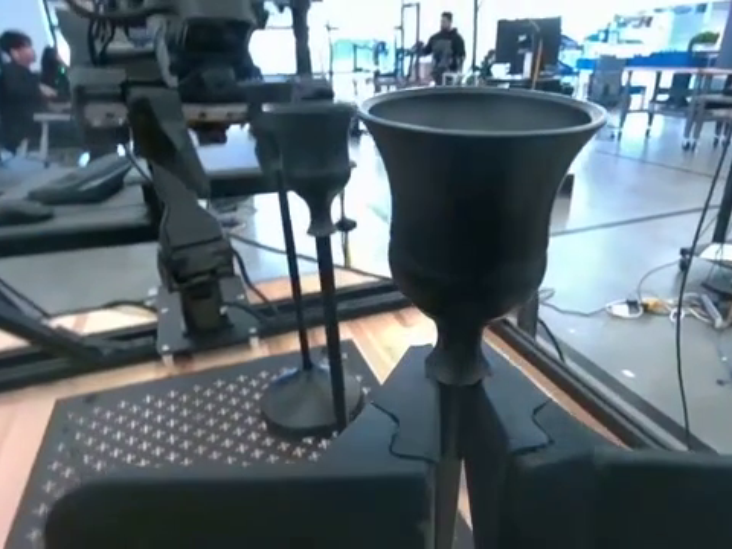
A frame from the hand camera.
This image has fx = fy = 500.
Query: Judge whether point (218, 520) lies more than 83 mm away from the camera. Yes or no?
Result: no
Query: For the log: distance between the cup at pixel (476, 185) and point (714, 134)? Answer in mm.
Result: 6937 mm
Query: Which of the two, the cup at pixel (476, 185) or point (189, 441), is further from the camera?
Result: point (189, 441)
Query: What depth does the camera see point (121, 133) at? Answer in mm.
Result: 362 mm
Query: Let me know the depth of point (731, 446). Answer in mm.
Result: 1614 mm
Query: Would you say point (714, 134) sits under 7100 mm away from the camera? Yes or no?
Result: yes
